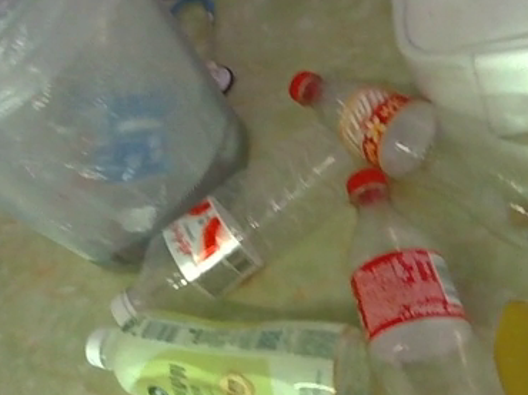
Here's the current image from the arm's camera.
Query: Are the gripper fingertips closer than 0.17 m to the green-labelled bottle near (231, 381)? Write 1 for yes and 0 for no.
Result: 0
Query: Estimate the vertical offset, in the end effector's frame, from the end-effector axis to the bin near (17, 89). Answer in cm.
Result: down by 5.2
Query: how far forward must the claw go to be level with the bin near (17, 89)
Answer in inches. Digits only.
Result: 9.5
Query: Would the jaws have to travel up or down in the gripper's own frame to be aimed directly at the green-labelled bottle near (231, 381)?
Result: down
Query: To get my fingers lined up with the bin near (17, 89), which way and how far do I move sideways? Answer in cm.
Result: left by 11.6
